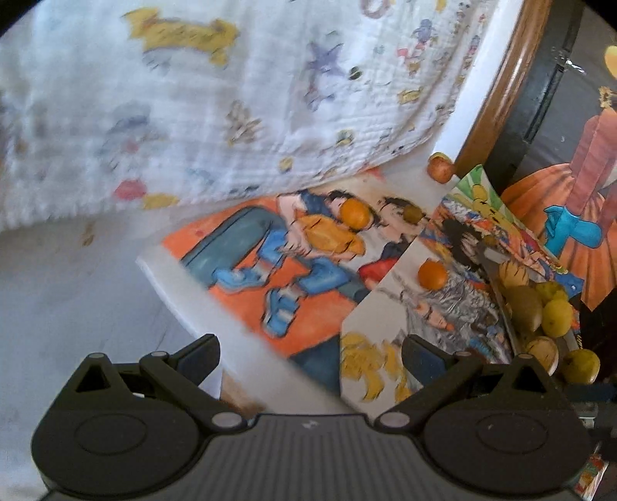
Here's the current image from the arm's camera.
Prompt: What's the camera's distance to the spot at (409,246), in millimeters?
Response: It's roughly 332 mm from the lens.

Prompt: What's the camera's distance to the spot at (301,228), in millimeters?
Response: It's roughly 289 mm from the lens.

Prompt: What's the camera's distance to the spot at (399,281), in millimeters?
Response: It's roughly 282 mm from the lens.

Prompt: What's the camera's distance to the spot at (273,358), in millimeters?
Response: It's roughly 176 mm from the lens.

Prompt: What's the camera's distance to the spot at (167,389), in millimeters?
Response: It's roughly 68 mm from the lens.

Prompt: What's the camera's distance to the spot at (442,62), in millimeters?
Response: It's roughly 305 mm from the lens.

